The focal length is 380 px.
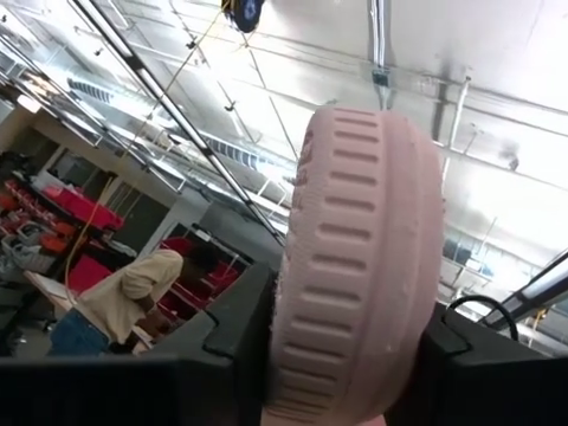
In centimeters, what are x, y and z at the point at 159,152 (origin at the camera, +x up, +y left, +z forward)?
(85.8, 175.8, 537.3)

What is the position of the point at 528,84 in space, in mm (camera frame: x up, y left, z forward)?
(775, -1473, 2316)

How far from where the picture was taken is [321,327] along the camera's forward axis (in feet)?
0.216

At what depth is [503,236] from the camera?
3.709 meters

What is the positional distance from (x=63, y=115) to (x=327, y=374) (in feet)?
20.622

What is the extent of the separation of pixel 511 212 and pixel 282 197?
9.467 ft

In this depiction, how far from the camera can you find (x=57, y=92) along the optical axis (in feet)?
17.370

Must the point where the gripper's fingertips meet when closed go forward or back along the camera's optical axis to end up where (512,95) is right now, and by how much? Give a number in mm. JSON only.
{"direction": "forward", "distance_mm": 2322}

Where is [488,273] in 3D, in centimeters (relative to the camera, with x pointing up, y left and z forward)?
(-62.2, -208.5, 391.6)

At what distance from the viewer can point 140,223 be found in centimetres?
519.1

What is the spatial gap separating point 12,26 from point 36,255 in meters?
4.061

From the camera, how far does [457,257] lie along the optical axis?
402.7 centimetres

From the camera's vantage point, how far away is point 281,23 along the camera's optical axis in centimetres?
291.3

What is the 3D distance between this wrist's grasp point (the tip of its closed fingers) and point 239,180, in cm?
529.1

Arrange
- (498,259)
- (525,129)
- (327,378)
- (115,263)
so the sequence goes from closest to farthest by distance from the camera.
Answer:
(327,378) < (525,129) < (115,263) < (498,259)

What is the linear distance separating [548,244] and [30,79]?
654.9 centimetres

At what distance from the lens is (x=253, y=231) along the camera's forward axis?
5676 millimetres

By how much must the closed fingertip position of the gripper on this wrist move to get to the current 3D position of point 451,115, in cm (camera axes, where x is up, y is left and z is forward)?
(73.9, -122.3, 272.2)

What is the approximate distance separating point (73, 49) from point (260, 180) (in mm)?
3045

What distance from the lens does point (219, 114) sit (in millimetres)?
4670

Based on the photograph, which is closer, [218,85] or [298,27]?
[298,27]

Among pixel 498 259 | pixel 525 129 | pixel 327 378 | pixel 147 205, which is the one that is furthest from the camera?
pixel 147 205

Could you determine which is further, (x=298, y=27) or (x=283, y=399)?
(x=298, y=27)

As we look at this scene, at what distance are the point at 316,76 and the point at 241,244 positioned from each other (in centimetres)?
298.5

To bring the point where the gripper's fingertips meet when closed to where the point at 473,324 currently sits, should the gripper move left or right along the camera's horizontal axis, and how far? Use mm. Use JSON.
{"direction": "right", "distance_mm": 25}

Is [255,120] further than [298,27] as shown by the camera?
Yes

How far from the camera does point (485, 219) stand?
3.633m
